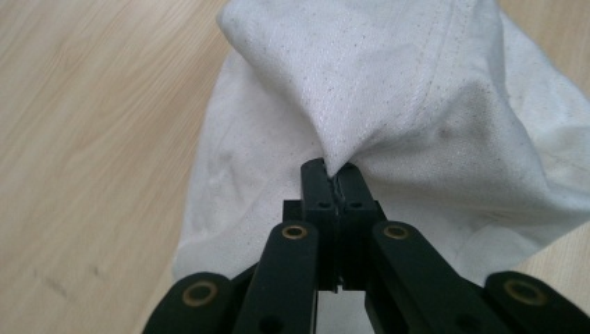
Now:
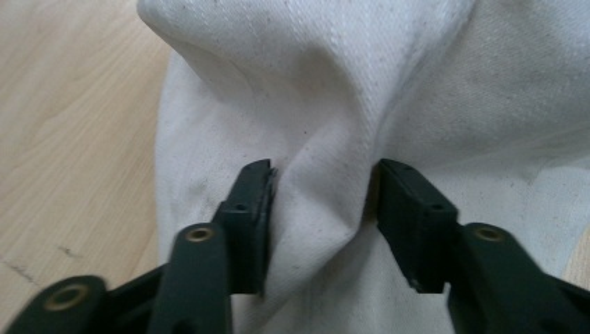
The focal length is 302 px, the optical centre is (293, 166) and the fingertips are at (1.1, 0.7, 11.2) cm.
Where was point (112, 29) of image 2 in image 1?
[134, 70]
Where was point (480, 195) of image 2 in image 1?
[432, 230]
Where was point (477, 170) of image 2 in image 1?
[438, 212]
